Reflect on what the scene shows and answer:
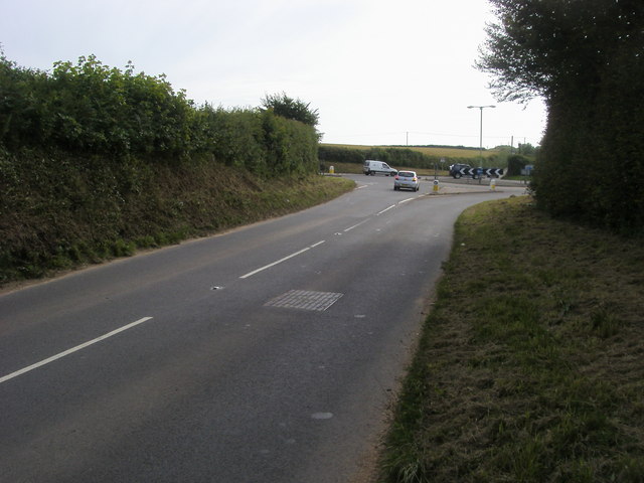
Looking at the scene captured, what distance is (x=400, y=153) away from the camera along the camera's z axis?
255 feet

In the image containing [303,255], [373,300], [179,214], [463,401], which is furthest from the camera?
[179,214]

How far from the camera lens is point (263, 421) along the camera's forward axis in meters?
4.93

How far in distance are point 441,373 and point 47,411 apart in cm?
379

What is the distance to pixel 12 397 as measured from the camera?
5.27 m

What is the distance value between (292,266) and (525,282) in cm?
517

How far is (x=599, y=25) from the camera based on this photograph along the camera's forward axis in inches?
517

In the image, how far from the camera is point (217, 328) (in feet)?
25.1

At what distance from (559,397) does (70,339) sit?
5668mm

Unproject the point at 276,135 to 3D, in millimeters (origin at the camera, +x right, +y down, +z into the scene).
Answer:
(-2356, -5462, 28656)

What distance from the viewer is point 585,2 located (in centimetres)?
1268

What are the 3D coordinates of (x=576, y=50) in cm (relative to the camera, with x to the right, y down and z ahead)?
(646, -485, 1416)

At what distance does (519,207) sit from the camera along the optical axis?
68.1 feet

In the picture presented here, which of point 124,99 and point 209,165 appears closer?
point 124,99

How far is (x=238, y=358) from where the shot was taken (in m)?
6.52

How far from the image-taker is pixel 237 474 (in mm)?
4082

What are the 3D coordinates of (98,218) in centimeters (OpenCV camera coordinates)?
(-550, -56, 1368)

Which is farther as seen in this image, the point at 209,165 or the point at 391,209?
the point at 391,209

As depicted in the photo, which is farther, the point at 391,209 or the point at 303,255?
the point at 391,209

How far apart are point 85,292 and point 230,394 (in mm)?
5291

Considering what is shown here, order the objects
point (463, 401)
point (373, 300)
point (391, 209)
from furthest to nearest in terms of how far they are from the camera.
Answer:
point (391, 209), point (373, 300), point (463, 401)

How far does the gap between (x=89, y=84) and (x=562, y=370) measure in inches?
554

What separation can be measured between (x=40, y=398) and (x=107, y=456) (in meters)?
1.41
